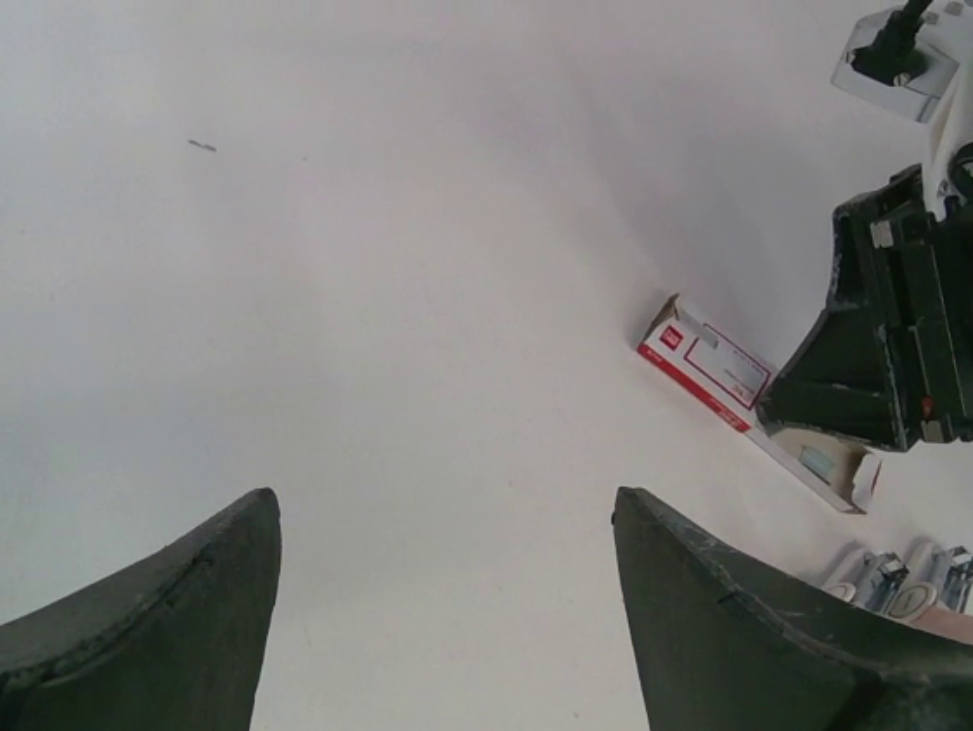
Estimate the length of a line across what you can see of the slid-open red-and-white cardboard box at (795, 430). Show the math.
Real span ≈ 14.2 cm
Edge pixels: (655, 319), (873, 492)
Span in pixels = sqrt((873 - 655)^2 + (492 - 319)^2) = 278 px
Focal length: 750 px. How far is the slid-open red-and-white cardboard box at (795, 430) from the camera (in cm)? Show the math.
Depth = focal length * real span / span in pixels = 750 * 14.2 / 278 = 38.3 cm
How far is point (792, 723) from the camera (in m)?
0.072
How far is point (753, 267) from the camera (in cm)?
43.0
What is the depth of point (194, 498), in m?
0.276
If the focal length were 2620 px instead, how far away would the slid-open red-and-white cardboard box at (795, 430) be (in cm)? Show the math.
Depth = focal length * real span / span in pixels = 2620 * 14.2 / 278 = 133.8 cm
